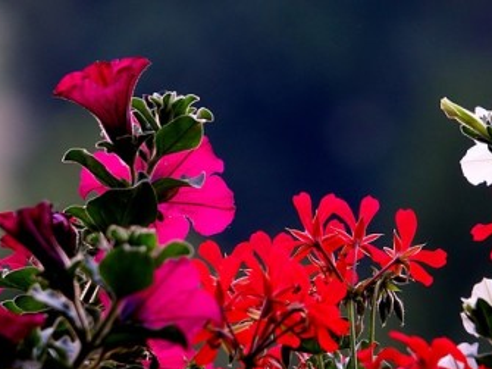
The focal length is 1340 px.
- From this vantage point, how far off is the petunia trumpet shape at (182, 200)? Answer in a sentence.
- It's about 653 mm away.
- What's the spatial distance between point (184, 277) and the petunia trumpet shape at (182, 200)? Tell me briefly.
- About 146 mm, straight-line.
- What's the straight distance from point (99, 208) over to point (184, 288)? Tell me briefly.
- About 84 mm.
